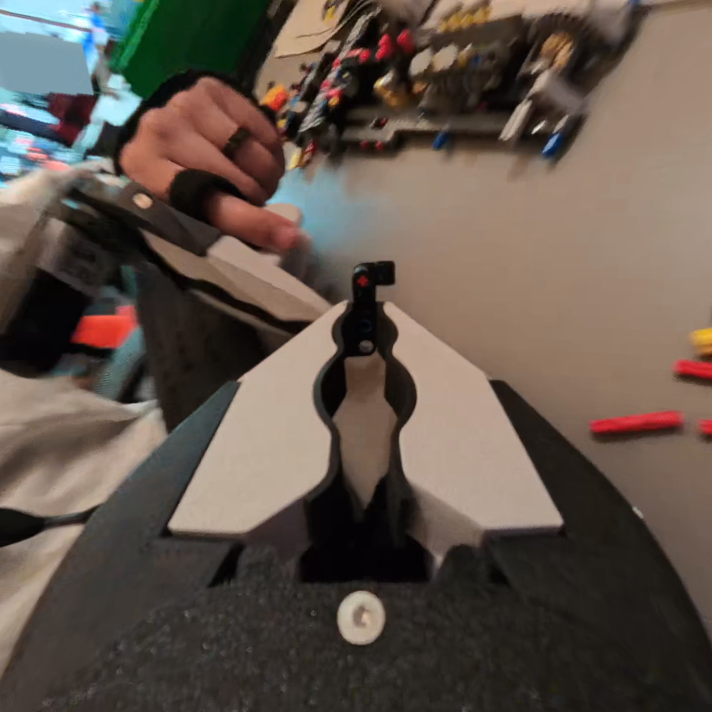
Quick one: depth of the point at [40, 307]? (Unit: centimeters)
Roughly 20.5 cm from the viewpoint.
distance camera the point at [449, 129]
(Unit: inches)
Depth: 7.8 in.
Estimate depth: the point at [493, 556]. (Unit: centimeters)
Somewhere near 6.1 cm.
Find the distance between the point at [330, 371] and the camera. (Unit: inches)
Depth: 3.9 in.
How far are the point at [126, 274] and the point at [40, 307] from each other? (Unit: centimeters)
Close to 25.1 cm.
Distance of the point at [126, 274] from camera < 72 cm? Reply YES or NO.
YES
